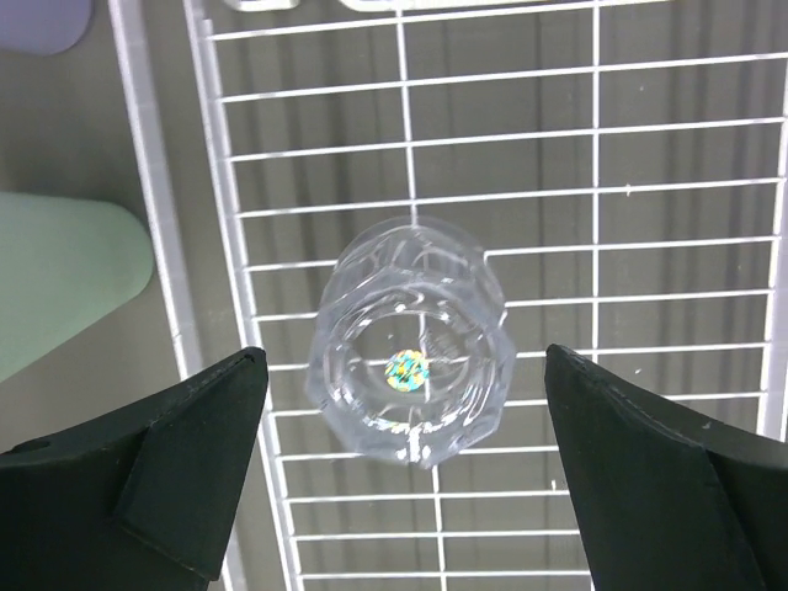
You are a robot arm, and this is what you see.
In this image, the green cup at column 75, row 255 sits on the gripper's left.
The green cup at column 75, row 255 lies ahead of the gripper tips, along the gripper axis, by 6.6 cm.
